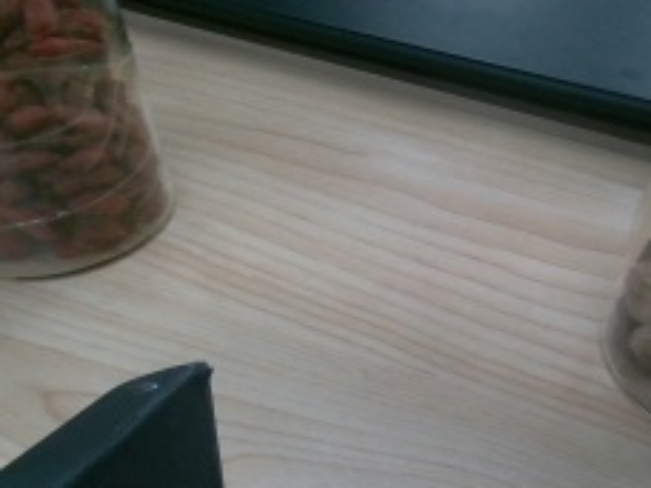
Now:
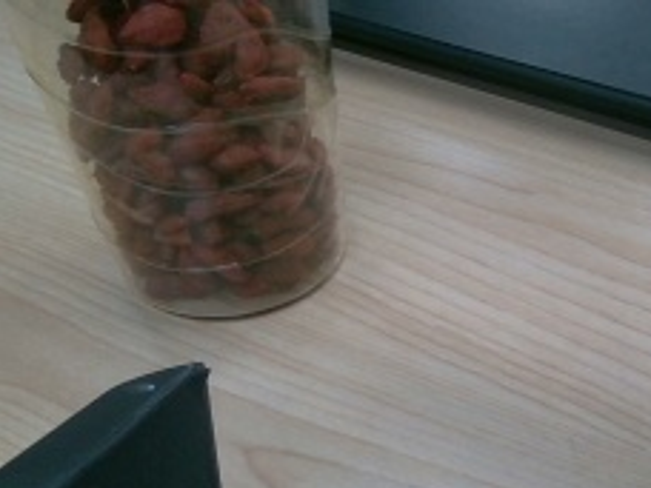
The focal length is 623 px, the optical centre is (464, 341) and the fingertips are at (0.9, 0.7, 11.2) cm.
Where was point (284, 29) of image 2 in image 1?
out of view
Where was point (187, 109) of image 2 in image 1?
out of view
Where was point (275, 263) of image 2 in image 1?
[87, 222]
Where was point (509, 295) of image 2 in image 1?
[328, 246]
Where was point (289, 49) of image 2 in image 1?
[84, 14]
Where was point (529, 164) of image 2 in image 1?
[367, 129]
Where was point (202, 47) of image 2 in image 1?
out of view
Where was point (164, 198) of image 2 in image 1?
out of view
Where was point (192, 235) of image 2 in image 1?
out of view
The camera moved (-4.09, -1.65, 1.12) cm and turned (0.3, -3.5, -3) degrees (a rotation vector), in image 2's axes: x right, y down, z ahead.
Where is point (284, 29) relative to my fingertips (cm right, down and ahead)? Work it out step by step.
In image 1: out of view, so can't triangulate
Estimated depth: about 13.0 cm
Right of the camera = (x - centre x) * depth / focal length = (284 - 464) * 13.0 / 623 = -3.8 cm
Down from the camera = (y - centre y) * depth / focal length = (29 - 341) * 13.0 / 623 = -6.5 cm
From the fingertips = (right, down, depth) - fingertips = (-3.8, -6.5, 13.0) - (0.9, 0.7, 11.2) = (-4.7, -7.2, 1.8) cm
If I closed now, would that point be between the fingertips? no
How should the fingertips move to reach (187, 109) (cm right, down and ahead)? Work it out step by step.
In image 1: out of view, so can't triangulate
Estimated depth: about 13.0 cm
Right of the camera = (x - centre x) * depth / focal length = (187 - 464) * 13.0 / 623 = -5.8 cm
Down from the camera = (y - centre y) * depth / focal length = (109 - 341) * 13.0 / 623 = -4.8 cm
From the fingertips = (right, down, depth) - fingertips = (-5.8, -4.8, 13.0) - (0.9, 0.7, 11.2) = (-6.7, -5.5, 1.8) cm
If I closed now, would that point be between the fingertips? no
